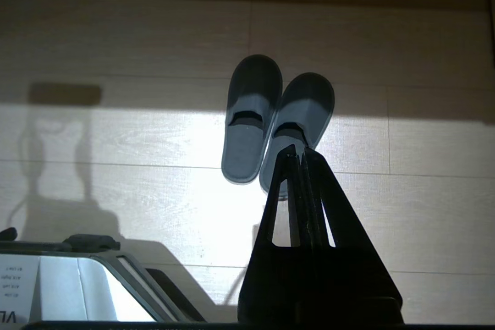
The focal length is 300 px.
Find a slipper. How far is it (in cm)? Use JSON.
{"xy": [255, 80], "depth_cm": 59.1}
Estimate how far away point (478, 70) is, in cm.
66.2
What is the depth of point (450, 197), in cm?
61.9
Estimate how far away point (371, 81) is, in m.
0.65
